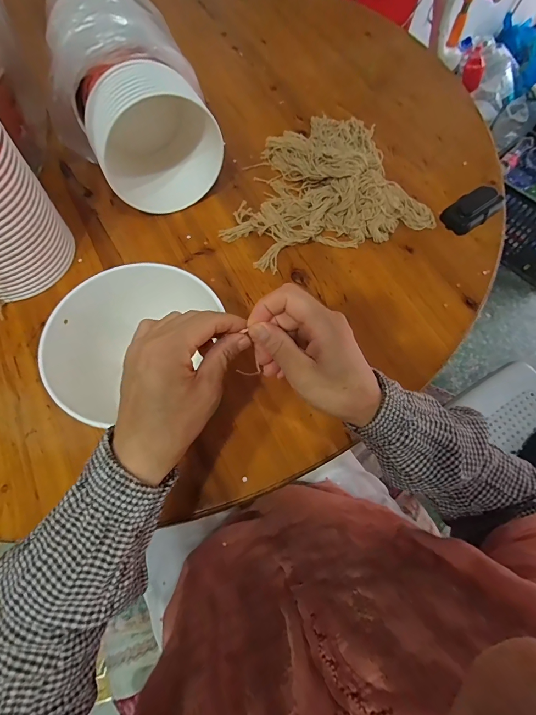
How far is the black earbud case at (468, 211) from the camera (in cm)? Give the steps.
Endpoints: (446, 229), (497, 190)
Actual size ≈ 10.0 cm
Size in pixels = √((497 - 446)² + (229 - 190)²) = 64 px
Focal length ≈ 350 px
Depth = focal length · actual size / size in pixels = 350 · 10.0 / 64 = 54.7 cm
